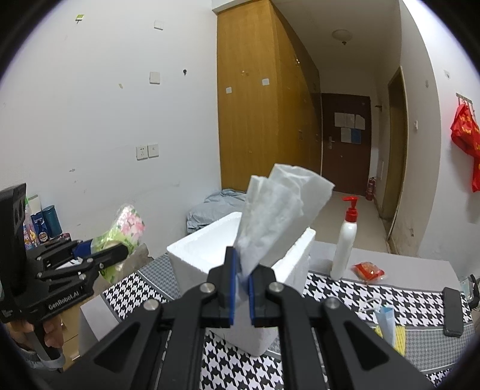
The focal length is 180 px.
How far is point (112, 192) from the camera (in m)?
0.90
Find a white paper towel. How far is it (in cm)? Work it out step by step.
Location: (282, 205)
Endpoints: (239, 257), (304, 168)
Size in pixels = √((304 − 239)² + (257 − 168)²) = 110 px
Physical size ≈ 6.3 cm
Distance = focal length × physical size ÷ size in pixels = 180 × 6.3 ÷ 110 = 10.3 cm
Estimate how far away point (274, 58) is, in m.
1.11
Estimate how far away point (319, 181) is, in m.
0.09
